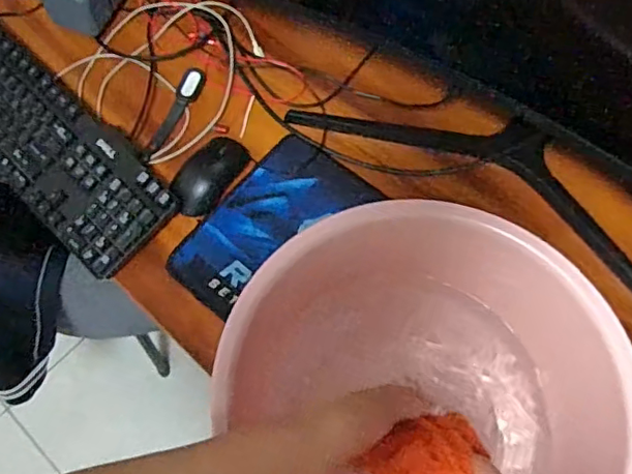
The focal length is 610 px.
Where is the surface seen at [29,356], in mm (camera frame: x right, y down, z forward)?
(-439, 183, 901)

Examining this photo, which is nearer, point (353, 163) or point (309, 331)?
point (309, 331)

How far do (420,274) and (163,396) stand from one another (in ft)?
3.870

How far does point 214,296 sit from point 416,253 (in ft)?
0.791

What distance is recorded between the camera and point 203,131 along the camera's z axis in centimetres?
77.2

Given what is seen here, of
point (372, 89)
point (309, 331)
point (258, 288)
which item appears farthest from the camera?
point (372, 89)

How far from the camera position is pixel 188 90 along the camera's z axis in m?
0.792

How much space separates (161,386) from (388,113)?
3.634ft

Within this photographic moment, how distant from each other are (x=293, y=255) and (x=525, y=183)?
345 mm

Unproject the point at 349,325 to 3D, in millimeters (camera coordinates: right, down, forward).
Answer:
(32, 90, 624)

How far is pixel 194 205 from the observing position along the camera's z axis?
0.725 metres

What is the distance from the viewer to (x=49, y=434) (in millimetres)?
1493

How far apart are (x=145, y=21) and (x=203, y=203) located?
302mm

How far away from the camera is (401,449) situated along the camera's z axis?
1.530ft

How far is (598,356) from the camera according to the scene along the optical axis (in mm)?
539

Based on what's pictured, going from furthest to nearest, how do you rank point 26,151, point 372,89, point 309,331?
point 372,89
point 26,151
point 309,331

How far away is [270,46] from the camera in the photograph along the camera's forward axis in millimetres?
823

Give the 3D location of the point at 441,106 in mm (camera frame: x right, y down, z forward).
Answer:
(156, -165, 784)

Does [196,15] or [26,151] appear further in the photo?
[196,15]

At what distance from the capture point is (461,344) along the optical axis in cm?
64.9

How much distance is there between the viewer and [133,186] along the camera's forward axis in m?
0.700

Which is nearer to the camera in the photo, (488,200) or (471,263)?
(471,263)

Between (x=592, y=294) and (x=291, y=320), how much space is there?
0.269 m
